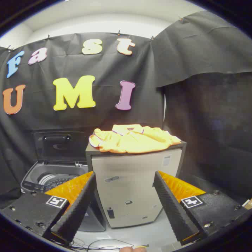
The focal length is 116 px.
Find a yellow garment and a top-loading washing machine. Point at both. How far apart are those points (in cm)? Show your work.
Yellow garment: pixel (133, 139), depth ≈ 48.4 cm
Top-loading washing machine: pixel (53, 177), depth ≈ 61.2 cm
Offset across the image ≈ 61.1 cm
Depth offset = 61.2 − 48.4 = 12.8 cm
Total distance = √(offset across the image² + depth offset²) = √(61.1² + 12.8²) = 62.4 cm
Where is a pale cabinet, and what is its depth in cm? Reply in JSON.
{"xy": [136, 187], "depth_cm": 42.2}
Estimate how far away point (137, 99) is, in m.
1.023
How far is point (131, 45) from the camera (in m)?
0.849
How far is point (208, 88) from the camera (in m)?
0.518
